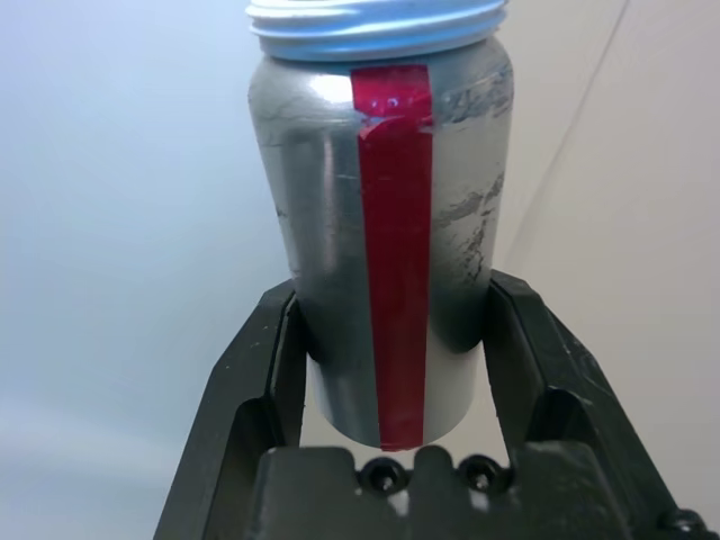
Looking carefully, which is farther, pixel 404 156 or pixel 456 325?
pixel 456 325

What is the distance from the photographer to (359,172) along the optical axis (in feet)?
0.24

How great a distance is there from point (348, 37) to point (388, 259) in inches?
1.47

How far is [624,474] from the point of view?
6.2 centimetres

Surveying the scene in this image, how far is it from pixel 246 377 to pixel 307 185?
0.04 metres

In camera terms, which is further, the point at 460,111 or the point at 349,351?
the point at 349,351

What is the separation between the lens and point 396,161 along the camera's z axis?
2.81 inches

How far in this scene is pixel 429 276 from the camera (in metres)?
0.09

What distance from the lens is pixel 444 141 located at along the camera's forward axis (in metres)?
0.07

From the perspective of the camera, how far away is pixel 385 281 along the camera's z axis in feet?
0.28

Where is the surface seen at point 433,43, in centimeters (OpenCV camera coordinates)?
(1.1, -3.4, 6.6)

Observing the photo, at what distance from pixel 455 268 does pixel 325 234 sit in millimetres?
27

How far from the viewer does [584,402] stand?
0.07m

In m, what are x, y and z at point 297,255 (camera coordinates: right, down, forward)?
(-0.013, -0.003, 0.092)

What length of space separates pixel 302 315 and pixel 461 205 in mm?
47

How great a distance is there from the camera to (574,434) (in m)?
0.07

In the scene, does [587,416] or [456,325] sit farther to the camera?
[456,325]

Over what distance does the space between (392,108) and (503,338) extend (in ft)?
0.19

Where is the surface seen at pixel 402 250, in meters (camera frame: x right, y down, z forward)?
(0.008, -0.004, 0.081)

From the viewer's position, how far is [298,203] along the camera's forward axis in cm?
8.2
